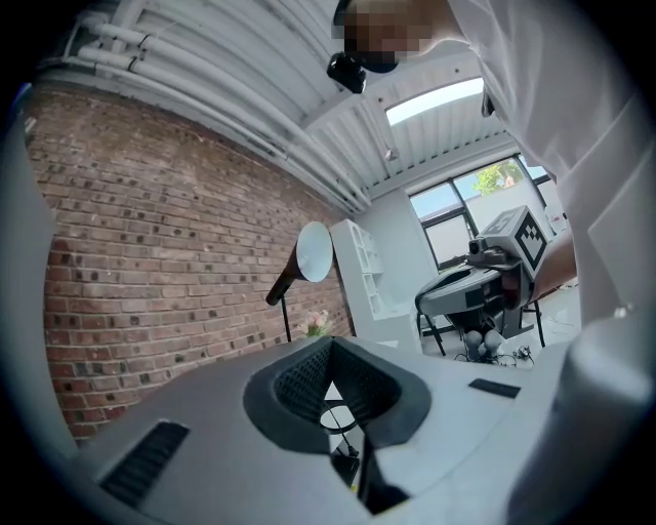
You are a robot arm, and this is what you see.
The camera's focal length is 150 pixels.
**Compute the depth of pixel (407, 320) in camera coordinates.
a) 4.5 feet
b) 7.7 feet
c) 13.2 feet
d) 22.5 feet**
a

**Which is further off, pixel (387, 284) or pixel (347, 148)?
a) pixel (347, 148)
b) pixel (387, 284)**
b

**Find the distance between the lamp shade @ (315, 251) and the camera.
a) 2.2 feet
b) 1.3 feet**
b

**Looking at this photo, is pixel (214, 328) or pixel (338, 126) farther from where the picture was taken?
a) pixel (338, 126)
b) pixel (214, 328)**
a

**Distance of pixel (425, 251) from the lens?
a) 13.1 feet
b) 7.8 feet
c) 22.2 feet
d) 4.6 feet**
b

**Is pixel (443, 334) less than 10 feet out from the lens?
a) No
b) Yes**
b

